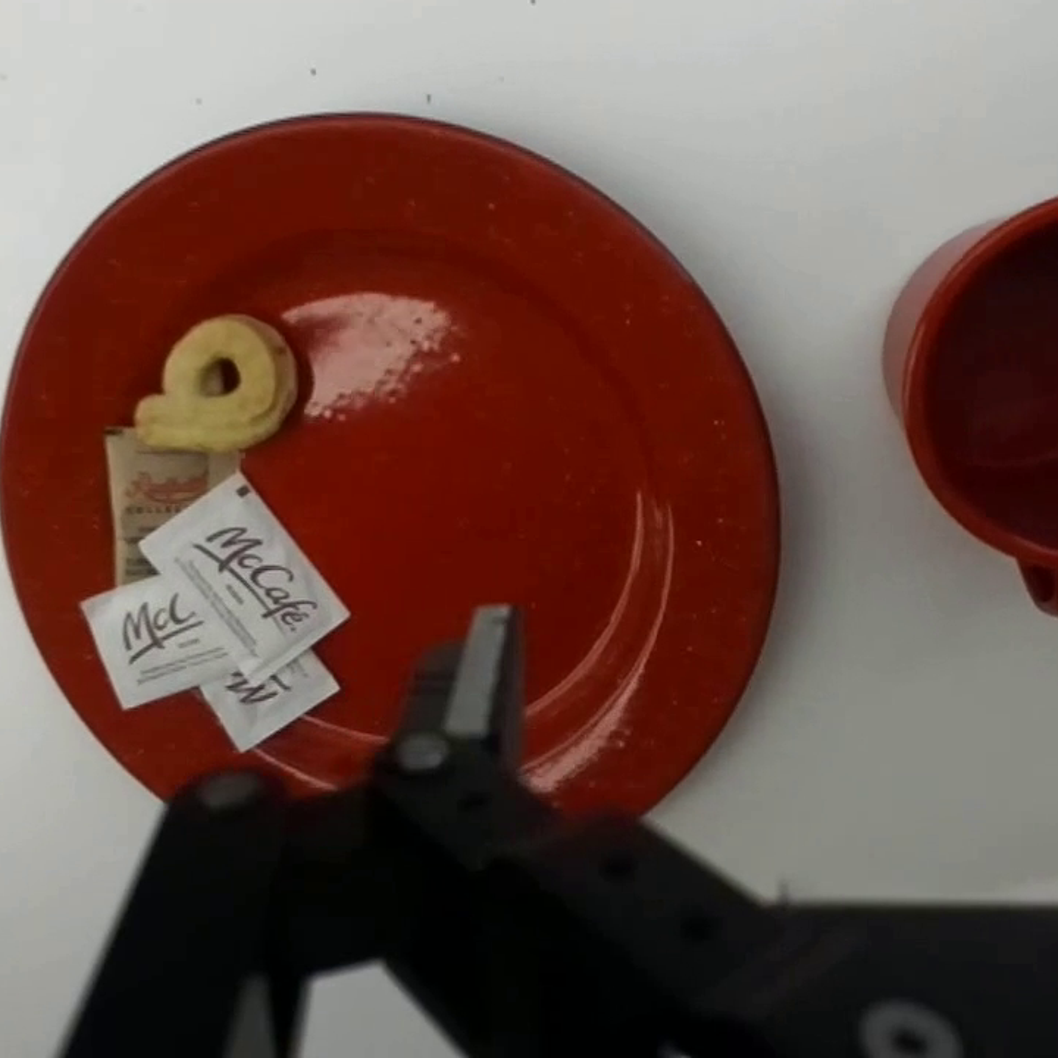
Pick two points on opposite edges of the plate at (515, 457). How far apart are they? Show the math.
Physical span ≈ 25.5 cm
Edges: (0, 445), (773, 473)
Span in the image = √((773 - 0)² + (473 - 445)²) = 774 px
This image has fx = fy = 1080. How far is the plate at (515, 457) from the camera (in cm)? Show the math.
Distance = focal length · physical span / span in the image = 1080 · 25.5 / 774 = 35.6 cm
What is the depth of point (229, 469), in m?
0.37
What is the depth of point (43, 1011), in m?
0.46
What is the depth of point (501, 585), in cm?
37.8
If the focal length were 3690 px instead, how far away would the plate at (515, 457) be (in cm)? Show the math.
Distance = focal length · physical span / span in the image = 3690 · 25.5 / 774 = 121.6 cm
